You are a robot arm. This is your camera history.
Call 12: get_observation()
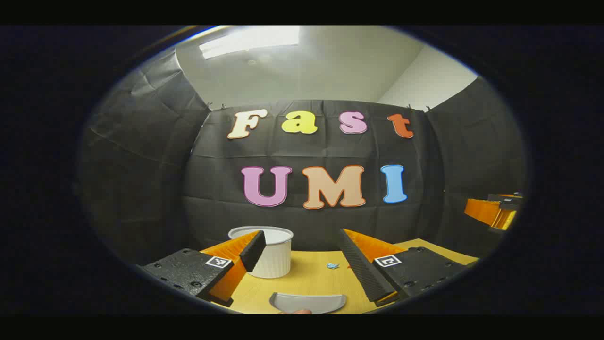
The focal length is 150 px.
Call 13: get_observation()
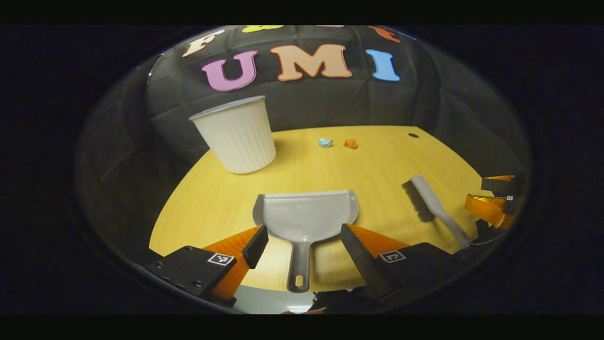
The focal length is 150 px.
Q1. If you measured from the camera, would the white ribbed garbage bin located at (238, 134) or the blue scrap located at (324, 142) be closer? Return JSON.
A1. {"value": "white ribbed garbage bin"}

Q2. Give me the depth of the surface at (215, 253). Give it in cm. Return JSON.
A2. {"value_cm": 7.3}

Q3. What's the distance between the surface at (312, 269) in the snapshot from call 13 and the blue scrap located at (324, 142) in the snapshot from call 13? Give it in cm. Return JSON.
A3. {"value_cm": 38.4}

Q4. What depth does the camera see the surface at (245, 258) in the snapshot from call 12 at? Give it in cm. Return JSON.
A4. {"value_cm": 8.7}

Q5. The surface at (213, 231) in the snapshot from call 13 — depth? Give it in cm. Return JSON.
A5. {"value_cm": 22.2}

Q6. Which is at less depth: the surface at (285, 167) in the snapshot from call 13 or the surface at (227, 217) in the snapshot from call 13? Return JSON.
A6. {"value": "surface at (227, 217) in the snapshot from call 13"}

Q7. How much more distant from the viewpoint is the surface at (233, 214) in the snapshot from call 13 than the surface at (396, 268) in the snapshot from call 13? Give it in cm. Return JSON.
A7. {"value_cm": 20.7}

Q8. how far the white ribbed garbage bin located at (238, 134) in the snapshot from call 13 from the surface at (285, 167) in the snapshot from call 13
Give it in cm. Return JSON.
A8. {"value_cm": 14.8}

